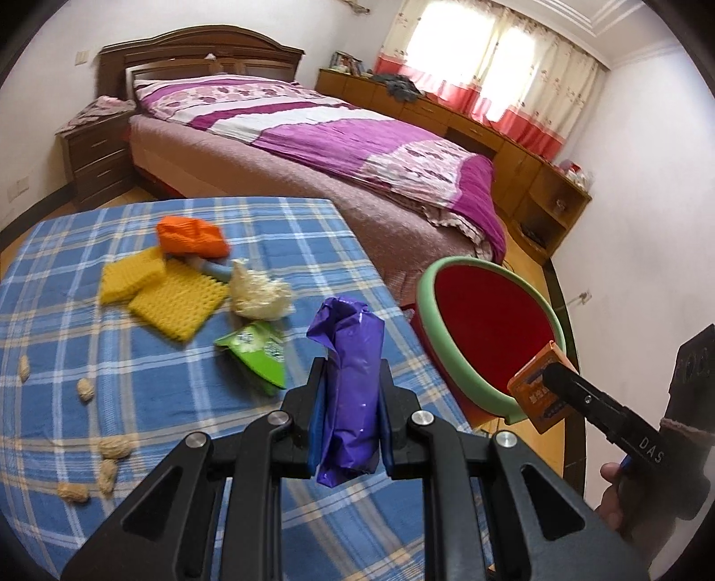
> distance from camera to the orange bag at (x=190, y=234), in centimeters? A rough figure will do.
24 cm.
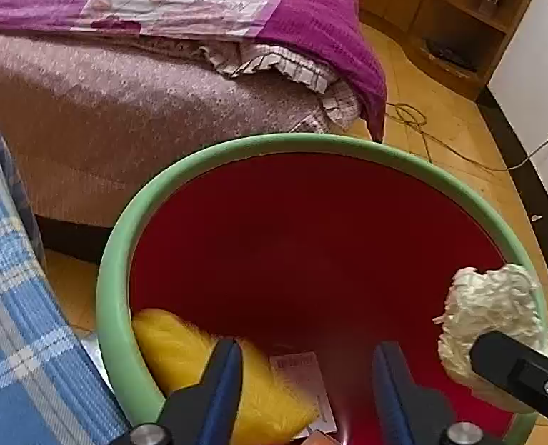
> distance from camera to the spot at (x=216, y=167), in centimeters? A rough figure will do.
26 cm.
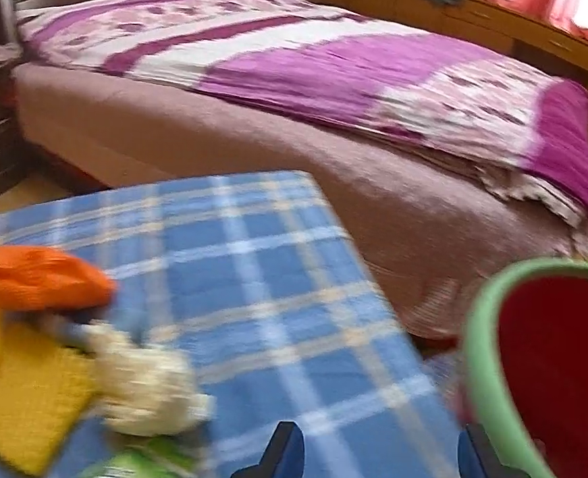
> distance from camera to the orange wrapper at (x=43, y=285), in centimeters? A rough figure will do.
20 cm.
